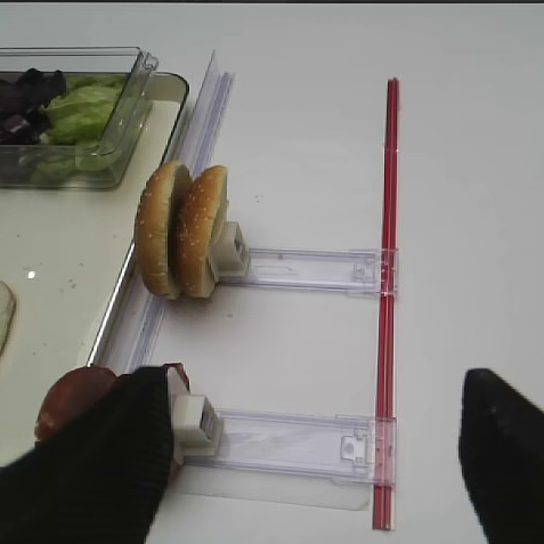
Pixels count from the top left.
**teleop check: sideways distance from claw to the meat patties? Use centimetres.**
12.4 to the left

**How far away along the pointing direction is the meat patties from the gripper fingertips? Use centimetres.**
14.5

